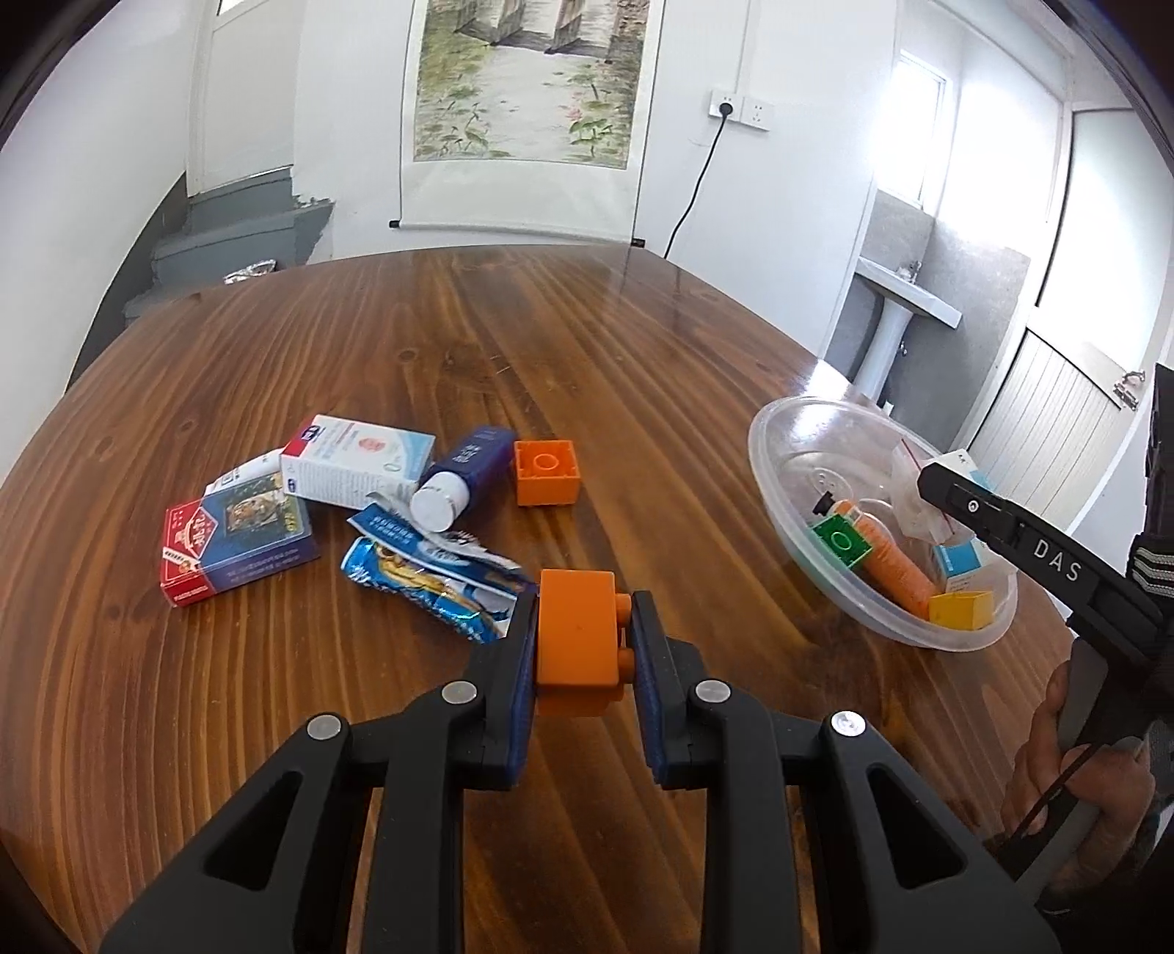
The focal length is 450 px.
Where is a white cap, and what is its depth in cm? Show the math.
Location: (442, 498)
Endpoints: (417, 524), (462, 480)
Size in pixels = sqrt((462 - 417)^2 + (524 - 480)^2) = 63 px
Real size: about 2.7 cm
Distance = focal length * real size / size in pixels = 450 * 2.7 / 63 = 19.3 cm
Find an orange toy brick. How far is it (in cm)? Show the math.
Location: (548, 468)
Endpoints: (517, 474), (579, 471)
Size in pixels = sqrt((579 - 517)^2 + (474 - 471)^2) = 62 px
Real size: about 3.2 cm
Distance = focal length * real size / size in pixels = 450 * 3.2 / 62 = 23.2 cm
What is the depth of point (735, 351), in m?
0.434
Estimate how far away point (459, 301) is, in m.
0.452
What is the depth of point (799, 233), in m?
1.006
